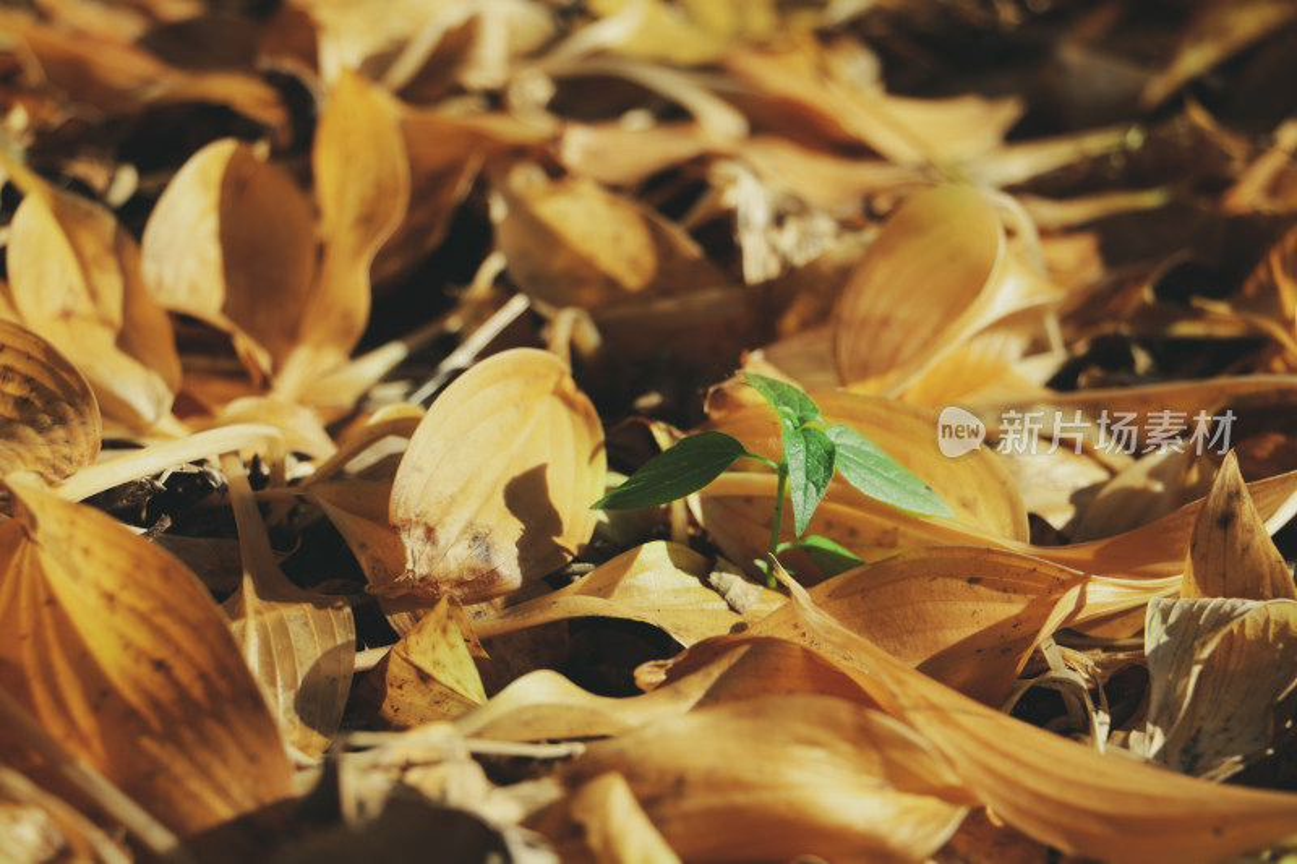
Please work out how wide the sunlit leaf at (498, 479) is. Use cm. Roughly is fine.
5 centimetres

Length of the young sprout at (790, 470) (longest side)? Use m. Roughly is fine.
0.08 metres

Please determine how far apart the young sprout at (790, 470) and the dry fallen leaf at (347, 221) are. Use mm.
180 millimetres

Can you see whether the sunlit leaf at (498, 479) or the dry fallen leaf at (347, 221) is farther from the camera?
the dry fallen leaf

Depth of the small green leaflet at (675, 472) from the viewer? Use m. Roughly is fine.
0.35 metres

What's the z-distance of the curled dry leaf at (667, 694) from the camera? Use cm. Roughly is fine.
33 centimetres

